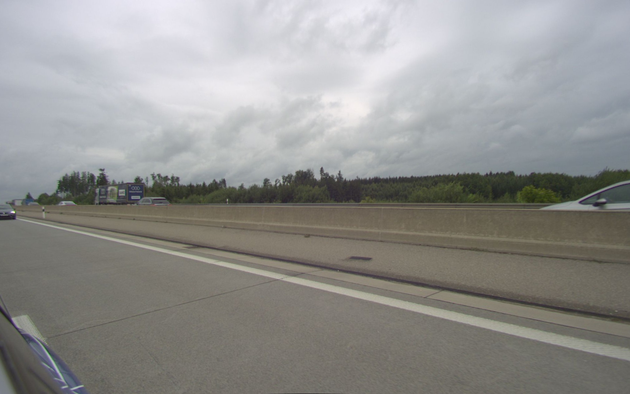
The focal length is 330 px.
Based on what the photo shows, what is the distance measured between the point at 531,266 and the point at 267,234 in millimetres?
7859

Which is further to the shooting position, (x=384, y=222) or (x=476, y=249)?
(x=384, y=222)

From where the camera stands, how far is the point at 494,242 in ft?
22.5

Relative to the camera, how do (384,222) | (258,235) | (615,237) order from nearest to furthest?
(615,237) → (384,222) → (258,235)

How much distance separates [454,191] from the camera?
47512 mm

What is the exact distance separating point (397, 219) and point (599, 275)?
4029 mm

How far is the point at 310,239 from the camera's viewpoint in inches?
386

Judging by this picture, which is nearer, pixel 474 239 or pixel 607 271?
pixel 607 271

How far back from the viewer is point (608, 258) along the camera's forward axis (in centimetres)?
568

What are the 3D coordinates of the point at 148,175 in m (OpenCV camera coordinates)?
(-24.56, -2.98, 49.71)

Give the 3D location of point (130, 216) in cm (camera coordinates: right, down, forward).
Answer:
(-1157, 127, 2105)

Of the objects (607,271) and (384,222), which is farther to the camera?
(384,222)

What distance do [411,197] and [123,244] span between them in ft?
146

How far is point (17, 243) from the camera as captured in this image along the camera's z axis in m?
12.3

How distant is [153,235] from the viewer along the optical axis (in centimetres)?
1402

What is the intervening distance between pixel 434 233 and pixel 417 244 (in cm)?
48

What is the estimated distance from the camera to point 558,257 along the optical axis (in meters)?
6.05

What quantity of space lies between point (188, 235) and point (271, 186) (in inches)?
2392

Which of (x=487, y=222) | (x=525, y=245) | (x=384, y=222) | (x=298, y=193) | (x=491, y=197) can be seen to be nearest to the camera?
(x=525, y=245)

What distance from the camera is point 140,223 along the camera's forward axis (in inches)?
736

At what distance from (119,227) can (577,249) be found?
1982 centimetres

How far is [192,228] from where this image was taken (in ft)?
48.5

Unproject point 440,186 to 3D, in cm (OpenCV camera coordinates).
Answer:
(2039, -149, 5125)
